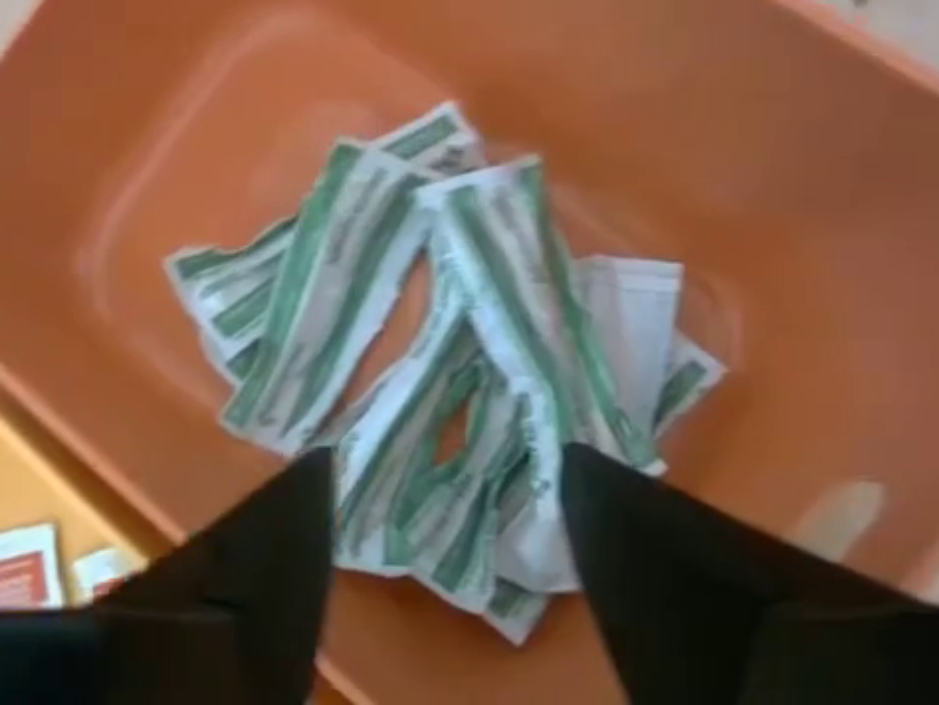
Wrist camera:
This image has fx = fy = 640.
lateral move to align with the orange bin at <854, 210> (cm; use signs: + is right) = 7
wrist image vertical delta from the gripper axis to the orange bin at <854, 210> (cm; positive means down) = -4
